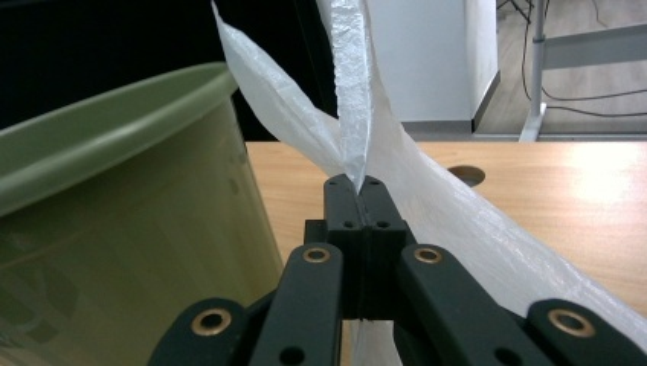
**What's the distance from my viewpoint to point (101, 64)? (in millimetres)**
1093 mm

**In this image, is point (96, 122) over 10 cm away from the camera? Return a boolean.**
true

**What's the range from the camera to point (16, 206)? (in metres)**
0.107 m

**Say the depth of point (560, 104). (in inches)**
66.9 in

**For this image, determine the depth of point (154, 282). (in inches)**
5.9 in

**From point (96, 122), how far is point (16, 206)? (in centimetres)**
20.7 cm

